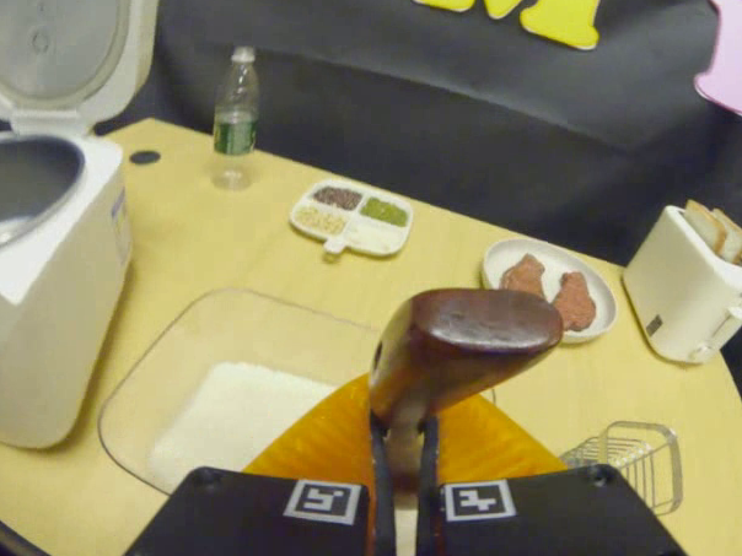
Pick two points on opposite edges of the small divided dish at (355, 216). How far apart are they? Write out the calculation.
True size ≈ 16.5 cm
Edges: (295, 204), (406, 237)
Apparent size = √((406 - 295)² + (237 - 204)²) = 116 px
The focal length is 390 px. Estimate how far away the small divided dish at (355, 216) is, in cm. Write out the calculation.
Distance = focal length × true size / apparent size = 390 × 16.5 / 116 = 55.5 cm
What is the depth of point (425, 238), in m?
0.564
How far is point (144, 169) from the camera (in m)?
0.547
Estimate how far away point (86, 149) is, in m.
0.259
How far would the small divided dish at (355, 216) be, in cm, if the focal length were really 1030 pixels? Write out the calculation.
Distance = focal length × true size / apparent size = 1030 × 16.5 / 116 = 146.5 cm
